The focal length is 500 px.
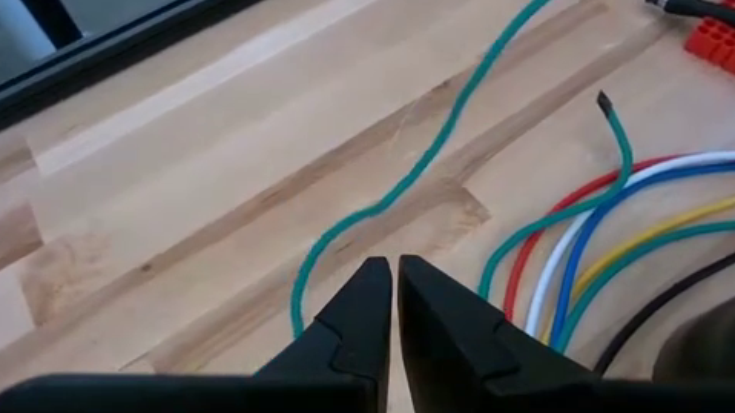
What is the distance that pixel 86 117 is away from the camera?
0.999 feet

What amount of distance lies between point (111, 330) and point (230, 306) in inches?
2.37

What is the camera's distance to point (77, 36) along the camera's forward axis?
4.346ft

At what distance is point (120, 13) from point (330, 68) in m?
1.548

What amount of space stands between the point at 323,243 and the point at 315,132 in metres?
0.073

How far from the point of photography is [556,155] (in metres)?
0.284

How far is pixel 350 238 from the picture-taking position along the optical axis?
0.858 feet

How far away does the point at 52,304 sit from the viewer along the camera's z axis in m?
0.244

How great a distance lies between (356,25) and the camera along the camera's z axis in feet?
1.117

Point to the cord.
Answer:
(459, 102)

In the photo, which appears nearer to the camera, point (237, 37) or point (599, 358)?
point (599, 358)

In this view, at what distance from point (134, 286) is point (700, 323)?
26.6cm

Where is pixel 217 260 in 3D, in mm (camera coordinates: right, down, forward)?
(-79, 28, 256)

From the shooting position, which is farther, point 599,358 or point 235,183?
point 235,183

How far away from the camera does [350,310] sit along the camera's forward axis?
0.254 feet

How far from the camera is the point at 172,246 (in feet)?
0.854

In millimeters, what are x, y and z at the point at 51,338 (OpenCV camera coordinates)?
(-157, 65, 236)

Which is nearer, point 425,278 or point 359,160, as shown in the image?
point 425,278
